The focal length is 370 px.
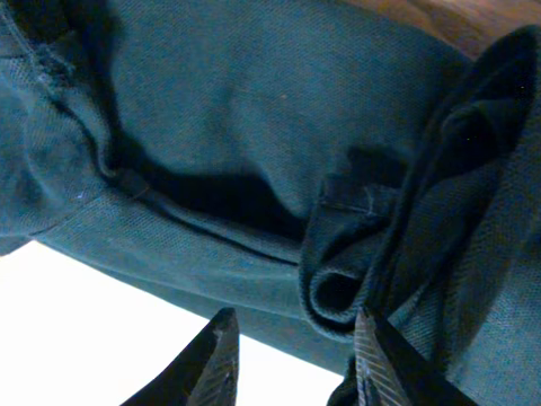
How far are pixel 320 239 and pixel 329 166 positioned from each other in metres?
0.029

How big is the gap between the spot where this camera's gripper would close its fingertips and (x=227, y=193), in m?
0.068

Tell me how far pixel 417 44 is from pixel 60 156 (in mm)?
137

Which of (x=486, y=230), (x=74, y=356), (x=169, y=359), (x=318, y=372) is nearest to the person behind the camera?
(x=486, y=230)

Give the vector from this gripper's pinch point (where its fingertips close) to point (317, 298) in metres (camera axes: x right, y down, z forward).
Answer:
(0.008, -0.006, 0.015)

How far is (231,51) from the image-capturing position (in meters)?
0.131

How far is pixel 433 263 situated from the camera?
0.090 metres

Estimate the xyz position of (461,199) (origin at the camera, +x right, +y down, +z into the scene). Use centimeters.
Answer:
(4.9, -0.1, 9.0)

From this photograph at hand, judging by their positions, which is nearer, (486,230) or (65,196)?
(486,230)

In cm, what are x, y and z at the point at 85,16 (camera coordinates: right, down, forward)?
(-7.1, -7.1, 14.4)

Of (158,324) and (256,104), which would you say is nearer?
(256,104)

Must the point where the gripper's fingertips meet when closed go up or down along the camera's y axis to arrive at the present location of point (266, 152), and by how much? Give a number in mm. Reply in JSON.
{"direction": "up", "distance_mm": 53}

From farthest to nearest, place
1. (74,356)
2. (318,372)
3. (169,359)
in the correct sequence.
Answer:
(74,356) > (169,359) > (318,372)

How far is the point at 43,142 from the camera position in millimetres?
148

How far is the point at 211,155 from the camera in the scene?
0.474ft

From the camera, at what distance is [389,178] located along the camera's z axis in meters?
0.123

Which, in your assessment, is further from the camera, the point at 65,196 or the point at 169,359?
the point at 169,359

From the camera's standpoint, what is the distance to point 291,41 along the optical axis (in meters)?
0.123

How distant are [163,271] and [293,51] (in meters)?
0.101

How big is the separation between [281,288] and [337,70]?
82 mm

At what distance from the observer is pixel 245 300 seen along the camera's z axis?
0.500 ft

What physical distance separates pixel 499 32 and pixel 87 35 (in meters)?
0.148

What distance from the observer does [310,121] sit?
0.420ft

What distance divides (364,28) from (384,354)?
3.80 inches

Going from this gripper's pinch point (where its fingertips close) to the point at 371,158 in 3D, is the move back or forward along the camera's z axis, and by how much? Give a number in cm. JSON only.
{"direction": "forward", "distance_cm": 3.0}

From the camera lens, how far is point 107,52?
5.73 inches

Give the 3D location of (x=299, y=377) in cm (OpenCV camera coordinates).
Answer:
(1.5, 9.0, 18.8)
